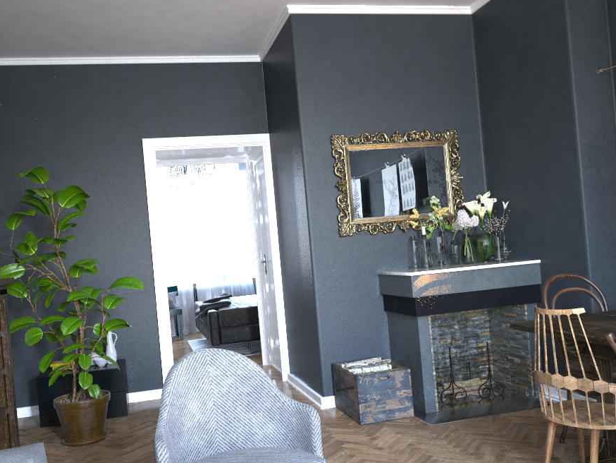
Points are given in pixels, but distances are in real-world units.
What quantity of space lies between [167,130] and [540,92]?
122 inches

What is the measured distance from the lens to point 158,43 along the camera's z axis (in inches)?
206

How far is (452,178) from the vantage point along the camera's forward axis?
4.96 metres

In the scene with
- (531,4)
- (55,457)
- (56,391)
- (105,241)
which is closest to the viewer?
(55,457)

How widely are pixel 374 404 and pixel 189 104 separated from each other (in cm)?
312

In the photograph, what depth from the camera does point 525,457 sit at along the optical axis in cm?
327

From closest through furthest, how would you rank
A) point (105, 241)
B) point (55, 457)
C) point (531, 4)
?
point (55, 457) → point (531, 4) → point (105, 241)

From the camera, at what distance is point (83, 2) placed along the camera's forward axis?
4.29m

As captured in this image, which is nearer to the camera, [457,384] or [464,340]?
[457,384]

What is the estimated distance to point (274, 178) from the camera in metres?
5.68

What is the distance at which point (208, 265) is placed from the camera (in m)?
10.1

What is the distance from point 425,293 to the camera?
423 centimetres

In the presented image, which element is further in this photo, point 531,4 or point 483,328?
point 483,328

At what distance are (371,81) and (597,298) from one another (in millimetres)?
2308

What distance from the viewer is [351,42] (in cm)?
483

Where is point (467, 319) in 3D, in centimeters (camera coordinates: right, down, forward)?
(125, 69, 492)

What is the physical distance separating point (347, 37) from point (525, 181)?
1.71m

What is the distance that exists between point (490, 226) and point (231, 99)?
2572mm

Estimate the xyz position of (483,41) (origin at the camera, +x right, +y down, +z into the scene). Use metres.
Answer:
(1.37, -1.48, 4.98)

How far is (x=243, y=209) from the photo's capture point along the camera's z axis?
10.7m

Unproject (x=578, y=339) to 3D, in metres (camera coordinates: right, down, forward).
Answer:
(1.15, 0.46, 2.68)

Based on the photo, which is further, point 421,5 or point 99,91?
point 99,91

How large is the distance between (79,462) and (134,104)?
10.1ft
